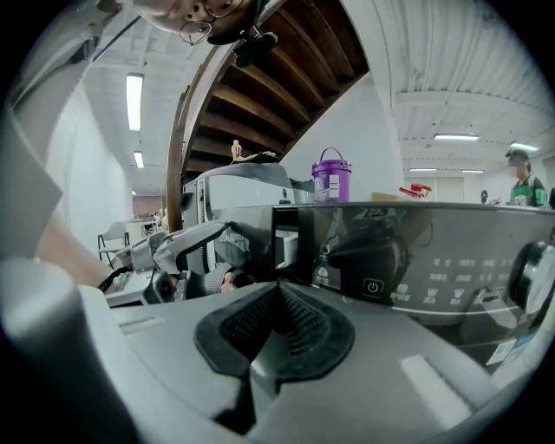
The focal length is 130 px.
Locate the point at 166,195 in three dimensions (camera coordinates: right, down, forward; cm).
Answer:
(-118.6, -24.6, 111.8)

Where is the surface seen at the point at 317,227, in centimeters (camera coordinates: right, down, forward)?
(4.0, 0.9, 13.5)

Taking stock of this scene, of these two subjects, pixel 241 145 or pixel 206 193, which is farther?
pixel 241 145

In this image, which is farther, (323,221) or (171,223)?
(171,223)

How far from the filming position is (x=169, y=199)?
3.726ft

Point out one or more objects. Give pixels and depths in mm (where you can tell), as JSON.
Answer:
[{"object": "control panel", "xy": [433, 252]}, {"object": "power button", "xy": [372, 286]}, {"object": "dial", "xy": [531, 274]}, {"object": "purple tub", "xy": [331, 181], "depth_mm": 465}]

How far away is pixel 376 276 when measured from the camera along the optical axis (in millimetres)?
97

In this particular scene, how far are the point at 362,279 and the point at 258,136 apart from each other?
5.511ft

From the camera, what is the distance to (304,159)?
5.325 feet

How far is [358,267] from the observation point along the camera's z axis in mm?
108

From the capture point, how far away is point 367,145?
116.1 centimetres

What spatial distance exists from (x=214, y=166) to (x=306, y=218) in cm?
170.7

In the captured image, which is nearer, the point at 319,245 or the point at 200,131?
the point at 319,245

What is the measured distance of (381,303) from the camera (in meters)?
0.094

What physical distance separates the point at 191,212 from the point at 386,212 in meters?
0.846

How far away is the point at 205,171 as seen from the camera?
1.393m

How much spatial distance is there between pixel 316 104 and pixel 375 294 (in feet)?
6.238

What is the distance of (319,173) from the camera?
49.3 centimetres
